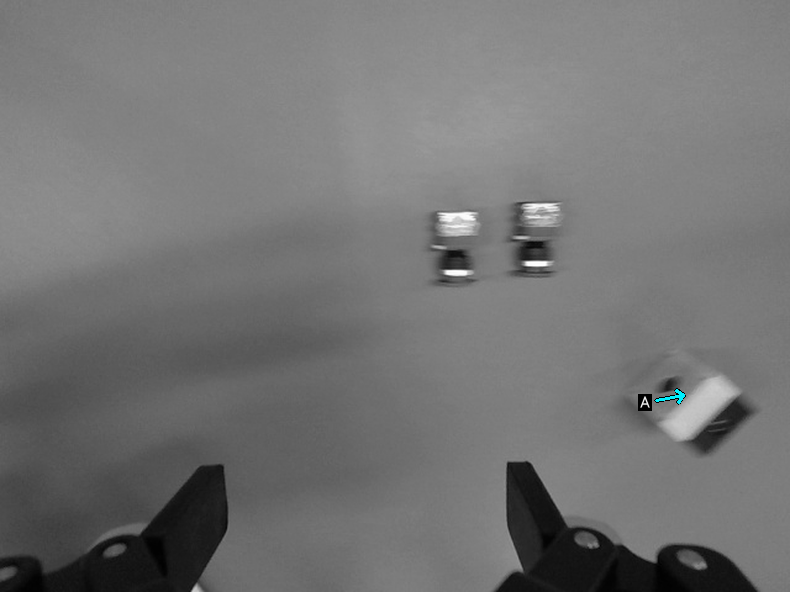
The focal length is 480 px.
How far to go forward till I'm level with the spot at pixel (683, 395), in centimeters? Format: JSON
{"value_cm": 31.3}

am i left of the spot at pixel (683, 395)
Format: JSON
{"value": true}

